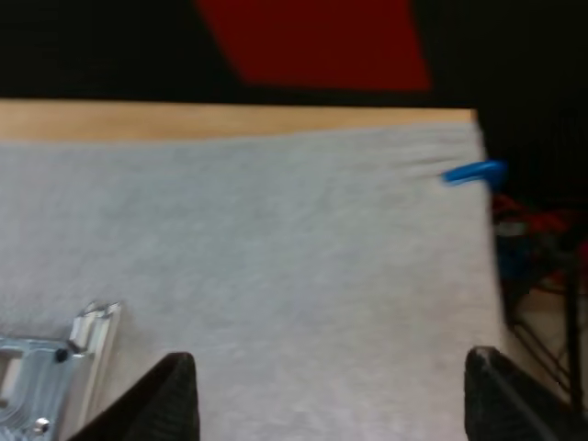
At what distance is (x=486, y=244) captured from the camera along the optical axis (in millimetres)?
488

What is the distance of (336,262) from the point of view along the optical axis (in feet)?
1.562

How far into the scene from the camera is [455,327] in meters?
0.456

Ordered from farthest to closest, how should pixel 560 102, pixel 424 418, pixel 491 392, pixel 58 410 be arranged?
1. pixel 560 102
2. pixel 424 418
3. pixel 58 410
4. pixel 491 392

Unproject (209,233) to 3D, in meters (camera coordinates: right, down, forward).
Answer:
(-0.080, 0.003, 0.484)

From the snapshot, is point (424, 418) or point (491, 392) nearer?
point (491, 392)

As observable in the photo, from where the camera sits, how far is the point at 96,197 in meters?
0.495

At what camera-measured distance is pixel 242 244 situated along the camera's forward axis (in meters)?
0.480

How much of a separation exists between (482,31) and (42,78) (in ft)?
1.696

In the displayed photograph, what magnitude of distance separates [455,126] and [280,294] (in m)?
0.236

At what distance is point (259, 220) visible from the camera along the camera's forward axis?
490mm

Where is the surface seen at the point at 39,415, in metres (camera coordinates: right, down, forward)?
(-0.171, 0.122, 0.369)

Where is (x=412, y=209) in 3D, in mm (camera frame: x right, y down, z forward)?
(100, -19, 499)

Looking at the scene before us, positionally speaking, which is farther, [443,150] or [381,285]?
[443,150]

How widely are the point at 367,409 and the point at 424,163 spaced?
227 millimetres

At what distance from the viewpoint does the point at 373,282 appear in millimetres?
470

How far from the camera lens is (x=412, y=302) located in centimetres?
46.3

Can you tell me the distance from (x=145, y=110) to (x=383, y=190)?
0.780 feet

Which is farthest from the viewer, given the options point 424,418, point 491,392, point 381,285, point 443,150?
point 443,150

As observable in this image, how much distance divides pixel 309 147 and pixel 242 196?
80 millimetres

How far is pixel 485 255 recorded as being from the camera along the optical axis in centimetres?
48.3

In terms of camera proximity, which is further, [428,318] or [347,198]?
[347,198]
